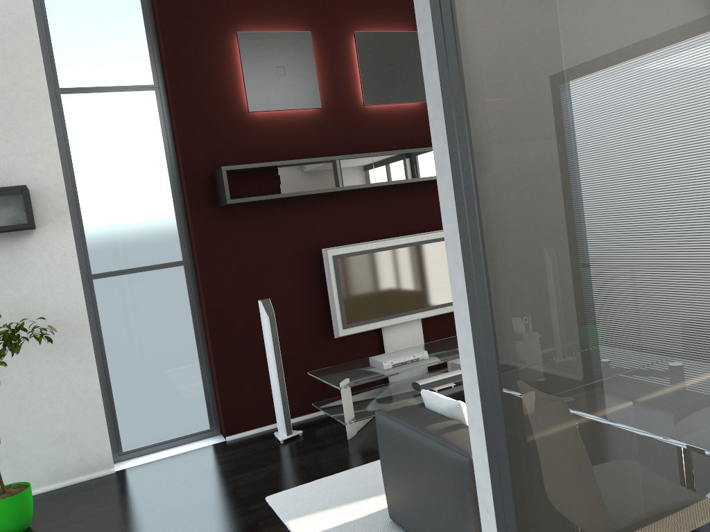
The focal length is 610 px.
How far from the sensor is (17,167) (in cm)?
458

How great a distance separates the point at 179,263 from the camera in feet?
17.3

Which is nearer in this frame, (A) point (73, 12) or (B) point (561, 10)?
(B) point (561, 10)

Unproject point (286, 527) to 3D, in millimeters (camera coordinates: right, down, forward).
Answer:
(-402, 1525, 3582)

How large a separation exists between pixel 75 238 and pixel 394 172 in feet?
9.02

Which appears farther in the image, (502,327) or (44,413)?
(44,413)

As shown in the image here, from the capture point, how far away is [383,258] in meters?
5.65

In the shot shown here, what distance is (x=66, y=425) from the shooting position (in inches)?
187

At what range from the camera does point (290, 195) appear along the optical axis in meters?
5.15

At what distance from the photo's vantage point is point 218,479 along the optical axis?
4443 mm

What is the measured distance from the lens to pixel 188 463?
15.9 feet

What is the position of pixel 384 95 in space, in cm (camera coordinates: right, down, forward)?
(28, -161, 579)

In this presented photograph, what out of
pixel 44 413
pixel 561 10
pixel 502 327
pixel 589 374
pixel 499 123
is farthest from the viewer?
pixel 44 413

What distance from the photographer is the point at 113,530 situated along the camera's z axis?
3.86 meters

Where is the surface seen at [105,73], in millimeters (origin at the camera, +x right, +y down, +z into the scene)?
(-2042, -1578, 5024)

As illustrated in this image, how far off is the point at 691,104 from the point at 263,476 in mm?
4187

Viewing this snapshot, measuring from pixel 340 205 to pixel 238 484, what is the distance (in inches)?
102

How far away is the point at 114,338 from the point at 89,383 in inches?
16.8

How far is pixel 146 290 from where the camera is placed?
5.18m

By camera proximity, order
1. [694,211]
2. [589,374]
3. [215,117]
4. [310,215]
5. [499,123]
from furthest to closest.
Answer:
[310,215]
[215,117]
[499,123]
[589,374]
[694,211]

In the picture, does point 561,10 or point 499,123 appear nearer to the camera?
point 561,10

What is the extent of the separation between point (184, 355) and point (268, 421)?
36.9 inches

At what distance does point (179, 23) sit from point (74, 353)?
2.79 m
